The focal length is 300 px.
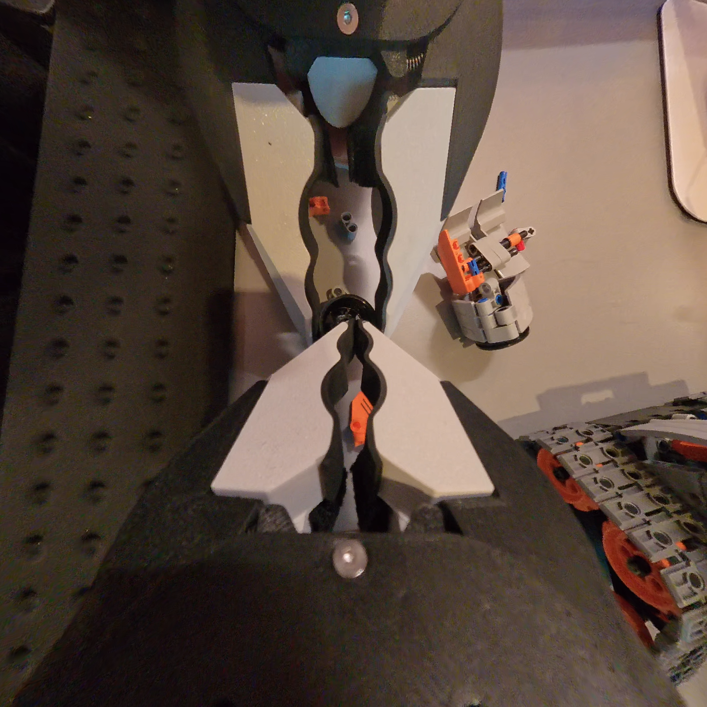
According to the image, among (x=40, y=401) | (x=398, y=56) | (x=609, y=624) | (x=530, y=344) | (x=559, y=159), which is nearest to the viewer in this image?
(x=609, y=624)

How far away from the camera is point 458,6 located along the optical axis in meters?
0.083

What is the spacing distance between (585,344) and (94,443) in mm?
297

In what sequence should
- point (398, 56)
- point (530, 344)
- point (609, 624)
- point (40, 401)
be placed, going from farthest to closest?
point (530, 344)
point (40, 401)
point (398, 56)
point (609, 624)

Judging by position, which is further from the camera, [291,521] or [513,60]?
[513,60]

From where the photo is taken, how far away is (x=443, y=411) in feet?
0.275

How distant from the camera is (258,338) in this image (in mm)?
176

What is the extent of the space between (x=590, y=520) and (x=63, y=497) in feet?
0.934

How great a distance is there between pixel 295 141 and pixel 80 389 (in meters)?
0.146

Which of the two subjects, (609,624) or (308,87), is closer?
(609,624)

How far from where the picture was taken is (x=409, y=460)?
0.231ft

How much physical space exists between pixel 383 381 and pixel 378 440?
2.4cm

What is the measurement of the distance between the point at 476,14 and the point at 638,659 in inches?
5.91

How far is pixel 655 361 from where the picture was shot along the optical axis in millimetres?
216

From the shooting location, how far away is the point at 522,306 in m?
0.158

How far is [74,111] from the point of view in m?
0.159

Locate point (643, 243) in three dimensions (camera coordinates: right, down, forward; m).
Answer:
(0.225, -0.086, 0.231)

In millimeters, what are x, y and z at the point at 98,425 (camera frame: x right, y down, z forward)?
(-119, 34, 139)

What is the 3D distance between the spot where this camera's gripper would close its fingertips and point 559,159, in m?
0.223

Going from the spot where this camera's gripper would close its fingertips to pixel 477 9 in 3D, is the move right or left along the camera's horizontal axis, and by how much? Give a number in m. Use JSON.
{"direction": "right", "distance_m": 0.036}

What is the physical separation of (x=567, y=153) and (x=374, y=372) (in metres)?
0.264

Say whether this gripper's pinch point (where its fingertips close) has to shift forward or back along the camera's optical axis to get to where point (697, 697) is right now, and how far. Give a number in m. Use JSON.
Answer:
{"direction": "forward", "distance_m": 0.032}

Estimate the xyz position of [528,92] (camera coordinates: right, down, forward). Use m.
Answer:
(0.139, -0.207, 0.235)

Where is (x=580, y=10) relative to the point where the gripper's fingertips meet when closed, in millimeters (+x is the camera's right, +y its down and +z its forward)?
(197, -283, 105)

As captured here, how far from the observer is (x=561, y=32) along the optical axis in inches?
9.84

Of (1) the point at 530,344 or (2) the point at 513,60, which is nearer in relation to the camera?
(1) the point at 530,344

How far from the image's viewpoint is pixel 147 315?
149mm
